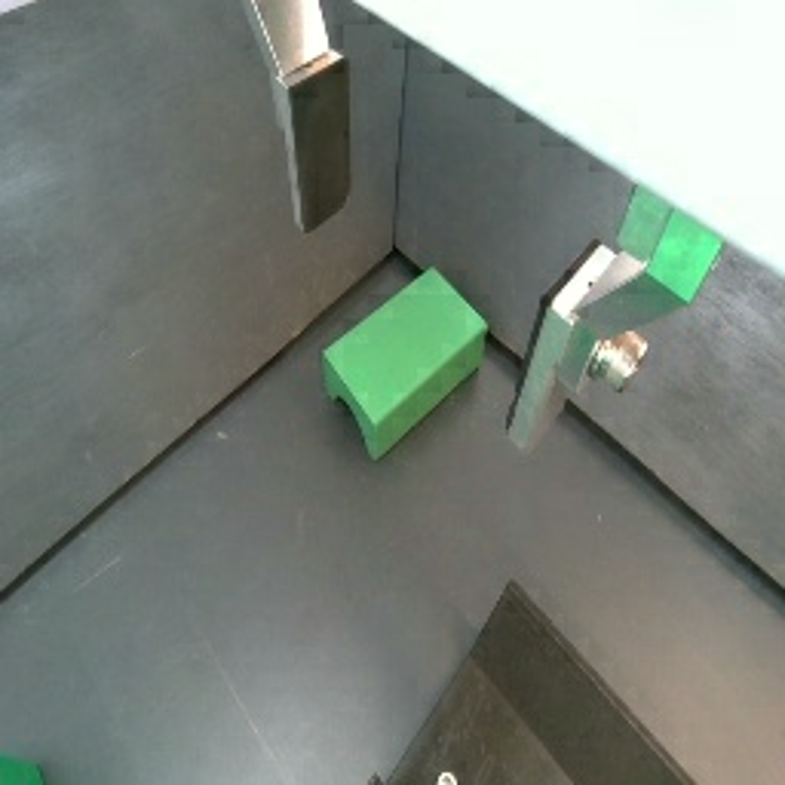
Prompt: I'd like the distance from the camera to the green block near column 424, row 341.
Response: Depth: 33 cm.

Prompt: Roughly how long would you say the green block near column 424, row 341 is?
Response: It's about 10 cm long.

